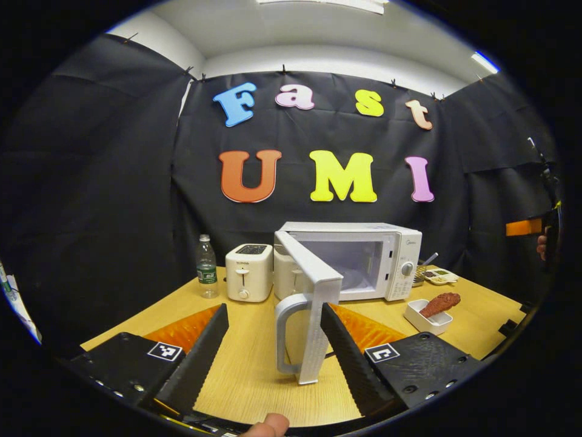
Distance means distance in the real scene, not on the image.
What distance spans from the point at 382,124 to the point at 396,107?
22.2cm

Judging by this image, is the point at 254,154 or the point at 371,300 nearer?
the point at 371,300

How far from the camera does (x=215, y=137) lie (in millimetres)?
863

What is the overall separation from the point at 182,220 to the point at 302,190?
60.0cm

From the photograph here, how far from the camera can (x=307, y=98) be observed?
2.891ft

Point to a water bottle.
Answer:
(207, 267)

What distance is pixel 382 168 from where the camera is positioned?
88.7cm

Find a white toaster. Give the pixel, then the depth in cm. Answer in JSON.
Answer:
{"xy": [250, 272], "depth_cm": 47.7}

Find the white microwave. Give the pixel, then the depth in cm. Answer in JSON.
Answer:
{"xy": [356, 257], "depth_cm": 57.5}

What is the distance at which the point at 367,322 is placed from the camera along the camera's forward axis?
0.335ft

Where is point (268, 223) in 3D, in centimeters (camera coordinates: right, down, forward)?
(-10.1, 2.4, 88.4)

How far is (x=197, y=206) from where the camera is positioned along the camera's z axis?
827mm

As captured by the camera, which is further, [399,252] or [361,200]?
[361,200]

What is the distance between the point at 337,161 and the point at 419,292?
29.13 inches

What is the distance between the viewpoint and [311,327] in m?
0.149

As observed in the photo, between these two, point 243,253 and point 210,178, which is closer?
point 243,253

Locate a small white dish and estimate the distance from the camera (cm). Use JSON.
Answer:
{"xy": [422, 319], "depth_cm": 29.7}

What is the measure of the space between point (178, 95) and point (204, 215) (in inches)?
31.81

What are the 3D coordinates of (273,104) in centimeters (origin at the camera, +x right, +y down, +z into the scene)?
(-8.6, -69.7, 87.6)

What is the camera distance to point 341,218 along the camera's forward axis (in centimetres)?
88.8

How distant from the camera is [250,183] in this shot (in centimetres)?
88.1
